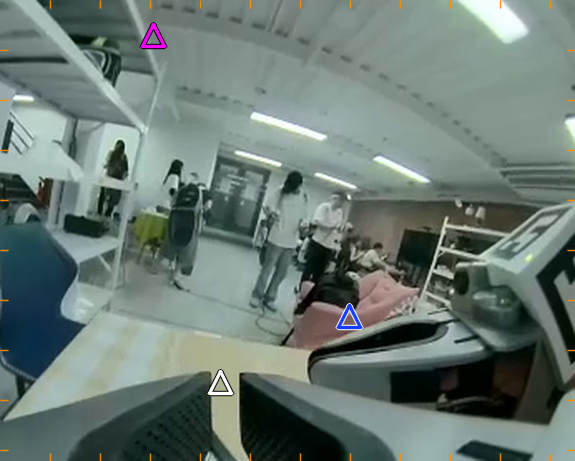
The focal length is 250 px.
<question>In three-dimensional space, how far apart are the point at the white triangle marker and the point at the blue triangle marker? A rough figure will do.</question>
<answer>1.4 m.</answer>
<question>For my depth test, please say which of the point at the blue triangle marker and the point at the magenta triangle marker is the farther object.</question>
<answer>The point at the magenta triangle marker.</answer>
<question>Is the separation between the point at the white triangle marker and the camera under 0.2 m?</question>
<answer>No.</answer>
